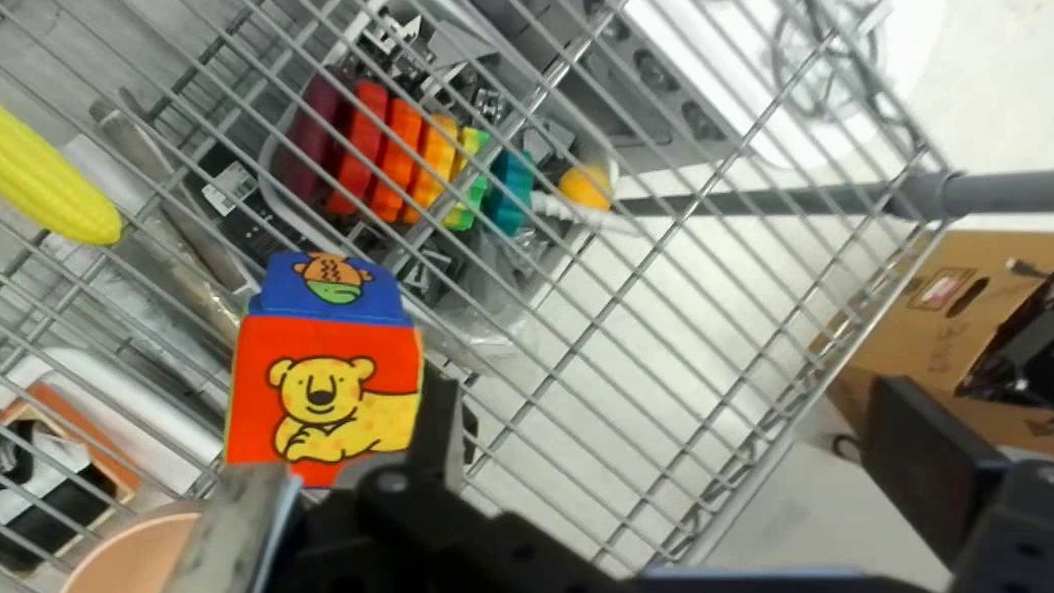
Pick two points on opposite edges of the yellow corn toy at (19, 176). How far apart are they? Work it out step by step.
Physical span ~ 3.1 cm
Opposite edges: (3, 197), (45, 143)
Span in pixels = sqrt((45 - 3)**2 + (197 - 143)**2) = 68 px
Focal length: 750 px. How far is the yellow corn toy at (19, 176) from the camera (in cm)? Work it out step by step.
Depth = focal length * physical span / span in pixels = 750 * 3.1 / 68 = 34.2 cm
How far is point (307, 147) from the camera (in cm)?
78.0
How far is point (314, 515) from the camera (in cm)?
11.6
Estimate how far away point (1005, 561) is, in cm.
9.0
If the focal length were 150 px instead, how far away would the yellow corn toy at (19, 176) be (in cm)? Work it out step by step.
Depth = focal length * physical span / span in pixels = 150 * 3.1 / 68 = 6.8 cm
